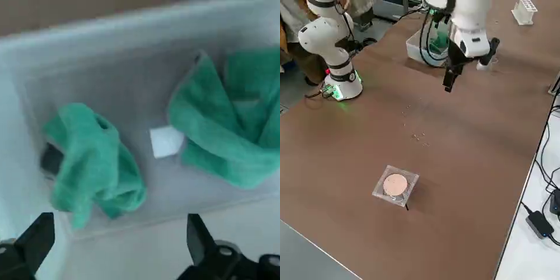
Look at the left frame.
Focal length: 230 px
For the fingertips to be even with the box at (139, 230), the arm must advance 13.0 cm.
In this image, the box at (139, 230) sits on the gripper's right.
